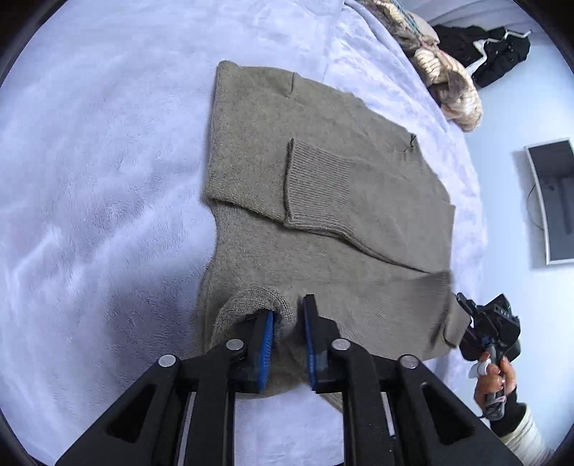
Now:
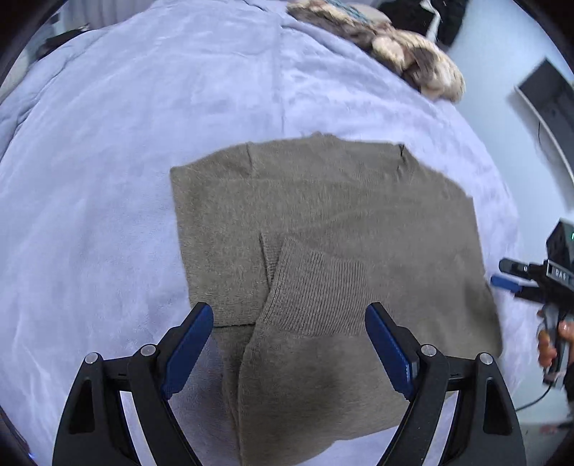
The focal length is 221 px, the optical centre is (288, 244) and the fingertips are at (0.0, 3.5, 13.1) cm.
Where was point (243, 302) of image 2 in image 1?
[260, 189]
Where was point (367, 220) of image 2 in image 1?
[373, 175]
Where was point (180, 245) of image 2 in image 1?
[209, 124]
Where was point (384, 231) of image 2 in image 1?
[384, 191]
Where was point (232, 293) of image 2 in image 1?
[252, 177]
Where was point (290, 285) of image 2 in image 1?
[304, 192]
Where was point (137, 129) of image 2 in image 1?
[198, 21]
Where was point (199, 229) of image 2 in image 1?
[236, 114]
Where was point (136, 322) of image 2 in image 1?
[129, 184]
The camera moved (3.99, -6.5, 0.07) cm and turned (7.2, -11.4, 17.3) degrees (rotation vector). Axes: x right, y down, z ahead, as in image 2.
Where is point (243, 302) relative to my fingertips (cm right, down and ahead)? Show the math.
Match in image 1: (260, 189)
Lens distortion: small
Without the rotation = (260, 189) rotated by (-7.2, 11.4, -17.3) degrees = (293, 222)
Disparity in y = 222 - 302 = -80 px
Pixels from centre = 222 - 244 = -22 px
Depth = (focal length * move down - pixels from centre * move ahead) / disparity = (221 * (-6.5) - (-22) * 0.07) / (-80) = (-1436.5 - (-1.54)) / (-80) = -1434.96 / (-80) = 17.9 cm
Right of the camera ~ -3.8 cm
Down from the camera ~ 4.9 cm
From the fingertips = (right, down, depth) - fingertips = (-3.8, 4.9, 17.9) - (0.0, 3.5, 13.1) = (-3.8, 1.4, 4.8) cm
Would the fingertips close on that exact spot? no
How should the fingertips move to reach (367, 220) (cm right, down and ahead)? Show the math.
Match in image 1: (373, 175)
Lens distortion: too large to triangulate
Depth ~ 24.3 cm
Right of the camera ~ 9.1 cm
Down from the camera ~ -2.7 cm
From the fingertips = (right, down, depth) - fingertips = (9.1, -2.7, 24.3) - (0.0, 3.5, 13.1) = (9.1, -6.2, 11.2) cm
Would the fingertips close on that exact spot? no
